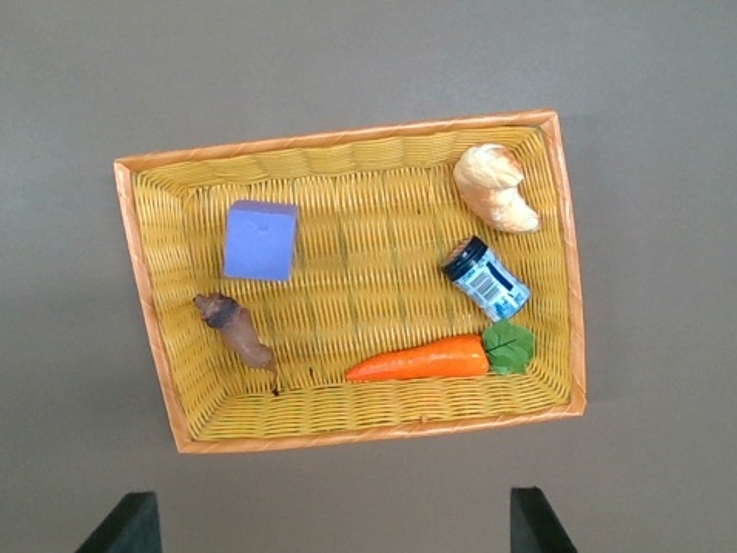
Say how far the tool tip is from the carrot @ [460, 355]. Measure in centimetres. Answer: 42.7 cm
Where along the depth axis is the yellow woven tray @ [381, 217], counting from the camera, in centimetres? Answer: 59.1 cm
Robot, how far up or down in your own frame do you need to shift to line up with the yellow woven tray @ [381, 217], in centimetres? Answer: up: 7.2 cm
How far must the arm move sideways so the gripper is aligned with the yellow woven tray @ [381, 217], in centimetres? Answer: right: 2.0 cm
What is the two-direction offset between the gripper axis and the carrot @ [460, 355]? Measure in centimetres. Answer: right: 9.6 cm and down: 6.0 cm
